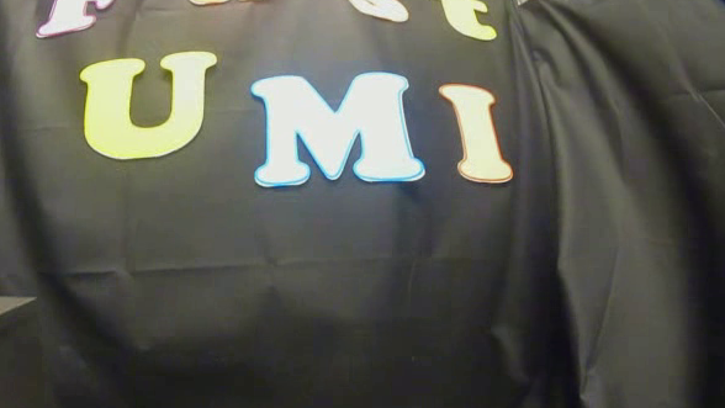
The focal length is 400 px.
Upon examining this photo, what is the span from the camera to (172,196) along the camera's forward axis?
77.0 cm

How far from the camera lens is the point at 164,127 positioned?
0.797 metres

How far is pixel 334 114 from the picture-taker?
34.55 inches

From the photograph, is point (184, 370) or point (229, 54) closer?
point (184, 370)

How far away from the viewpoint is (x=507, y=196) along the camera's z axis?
95.5 centimetres

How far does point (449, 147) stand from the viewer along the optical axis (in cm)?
93.4

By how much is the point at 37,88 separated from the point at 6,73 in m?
0.128

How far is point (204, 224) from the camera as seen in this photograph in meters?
0.771

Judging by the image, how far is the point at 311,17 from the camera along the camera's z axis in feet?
3.071

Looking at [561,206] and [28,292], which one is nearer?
[28,292]

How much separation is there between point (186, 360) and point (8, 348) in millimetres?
579

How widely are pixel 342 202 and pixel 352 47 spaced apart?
0.457 metres

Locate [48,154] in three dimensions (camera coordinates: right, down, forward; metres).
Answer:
(-0.669, -0.178, 0.704)

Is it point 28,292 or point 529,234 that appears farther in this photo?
point 529,234

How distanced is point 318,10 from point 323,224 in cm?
65.3

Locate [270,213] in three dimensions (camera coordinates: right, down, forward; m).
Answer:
(-0.184, 0.021, 0.804)

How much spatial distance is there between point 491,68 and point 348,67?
0.420 meters

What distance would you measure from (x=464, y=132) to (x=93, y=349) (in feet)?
3.343

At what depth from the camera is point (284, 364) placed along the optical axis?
2.459 ft

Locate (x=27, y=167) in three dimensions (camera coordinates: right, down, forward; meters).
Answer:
(-0.717, -0.153, 0.678)

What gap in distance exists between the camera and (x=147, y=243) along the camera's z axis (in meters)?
0.736
